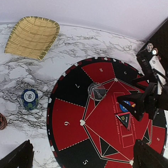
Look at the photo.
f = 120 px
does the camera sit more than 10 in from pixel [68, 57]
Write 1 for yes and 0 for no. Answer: 1
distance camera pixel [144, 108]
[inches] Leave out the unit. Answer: 9.2
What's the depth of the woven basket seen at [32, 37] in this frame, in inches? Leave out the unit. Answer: 15.4
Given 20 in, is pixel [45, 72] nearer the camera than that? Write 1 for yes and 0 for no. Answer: 1
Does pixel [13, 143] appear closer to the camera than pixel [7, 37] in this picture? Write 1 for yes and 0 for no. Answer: 1
